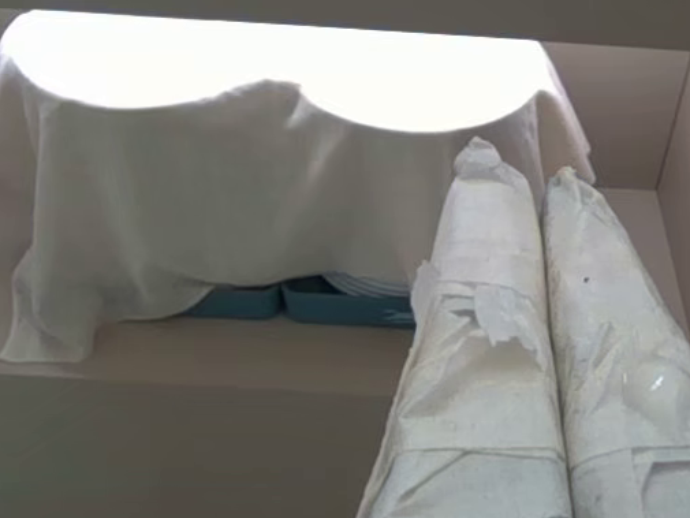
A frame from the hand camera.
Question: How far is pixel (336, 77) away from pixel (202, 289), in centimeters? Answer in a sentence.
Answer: Pixel (336, 77) and pixel (202, 289) are 25.9 centimetres apart.

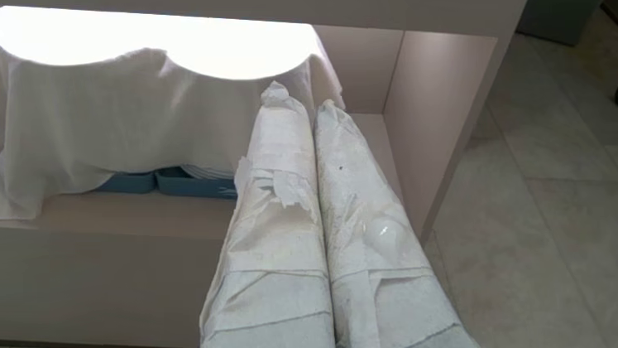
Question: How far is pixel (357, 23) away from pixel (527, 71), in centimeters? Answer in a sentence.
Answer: Pixel (357, 23) and pixel (527, 71) are 160.2 centimetres apart.

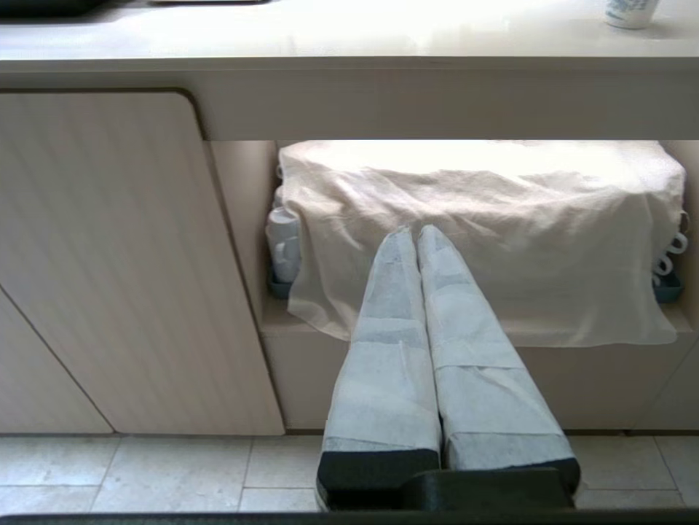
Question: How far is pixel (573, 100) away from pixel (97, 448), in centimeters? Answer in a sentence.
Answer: Pixel (573, 100) and pixel (97, 448) are 127.3 centimetres apart.

